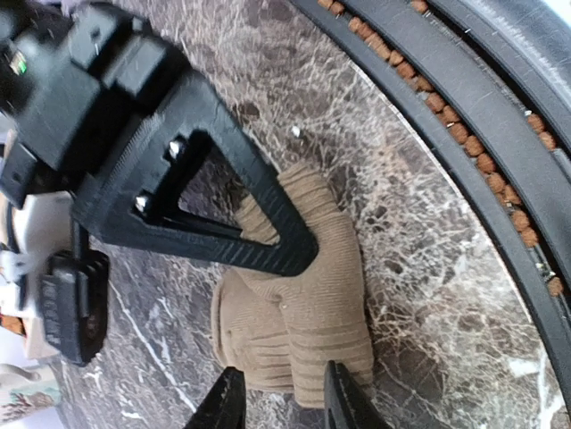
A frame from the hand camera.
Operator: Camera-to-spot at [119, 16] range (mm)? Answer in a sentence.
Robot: From the look of it, the spot at [119, 16] is 61 mm from the camera.
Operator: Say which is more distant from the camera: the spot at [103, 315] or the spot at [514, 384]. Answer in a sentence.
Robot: Of the pair the spot at [103, 315] and the spot at [514, 384], the one farther out is the spot at [103, 315].
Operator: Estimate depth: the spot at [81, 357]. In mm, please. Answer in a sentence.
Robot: From the look of it, the spot at [81, 357] is 109 mm from the camera.
